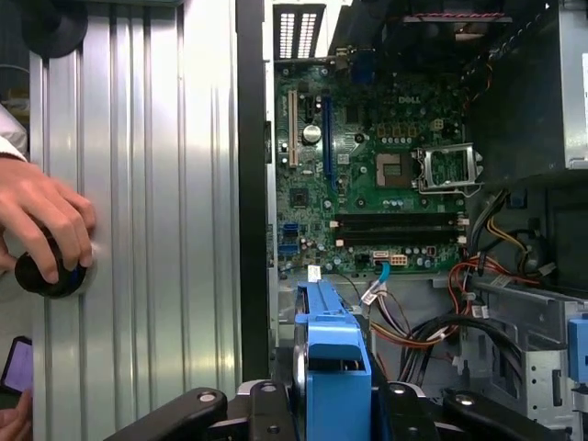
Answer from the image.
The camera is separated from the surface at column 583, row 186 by 15.2 inches.
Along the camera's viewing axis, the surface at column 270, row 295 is 10.4 inches out.
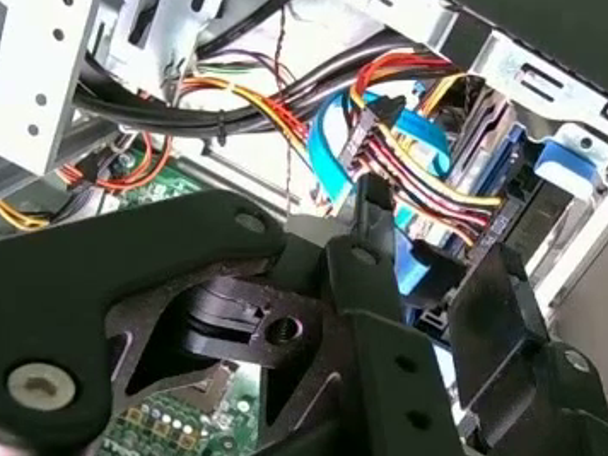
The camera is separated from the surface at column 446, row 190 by 7.8 inches.
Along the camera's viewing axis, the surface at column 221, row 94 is 13.4 inches out.
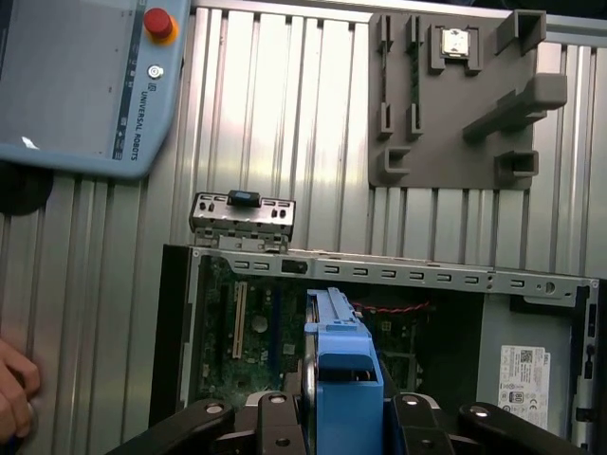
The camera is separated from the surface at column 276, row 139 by 18.1 inches.
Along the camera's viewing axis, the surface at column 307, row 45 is 18.3 inches out.
